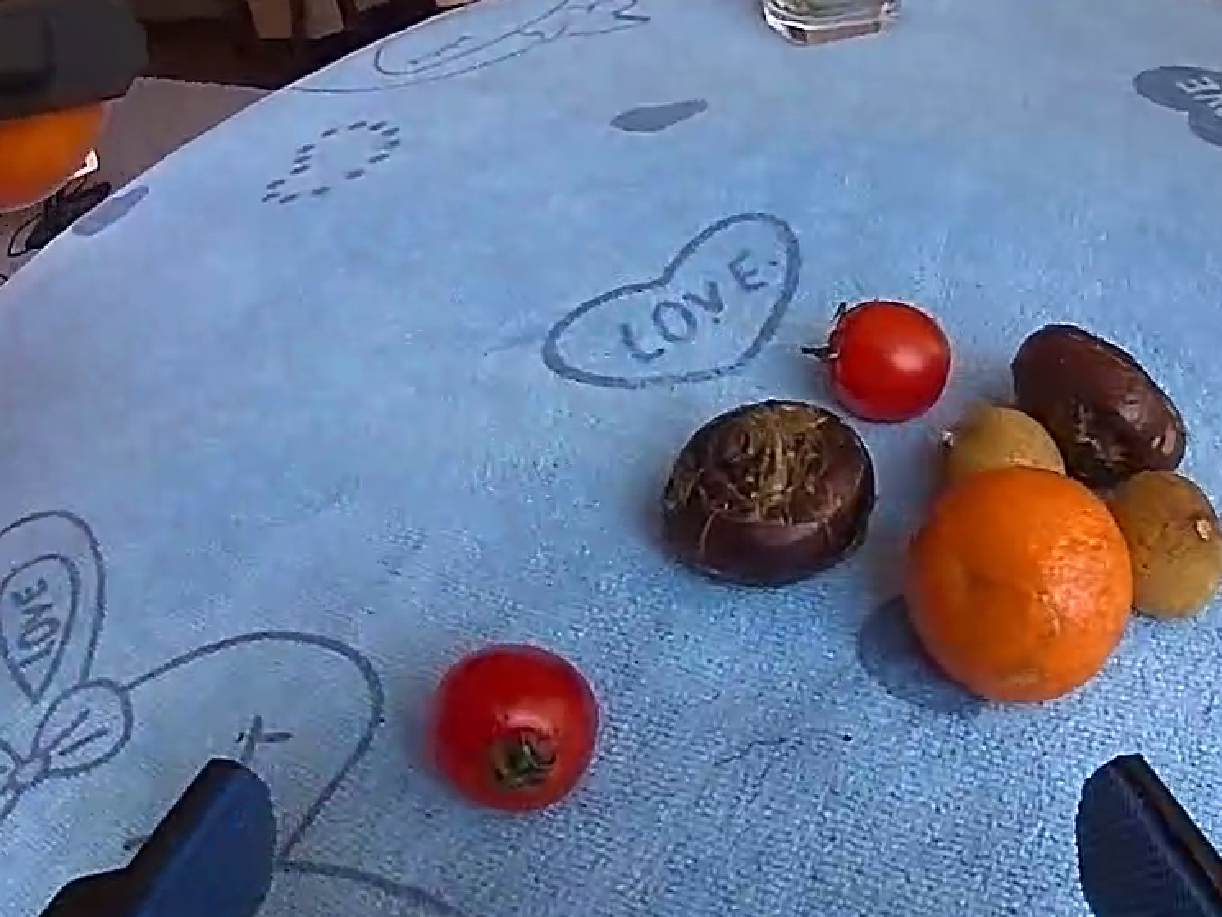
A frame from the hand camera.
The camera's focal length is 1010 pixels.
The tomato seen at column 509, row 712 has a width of 28 mm.
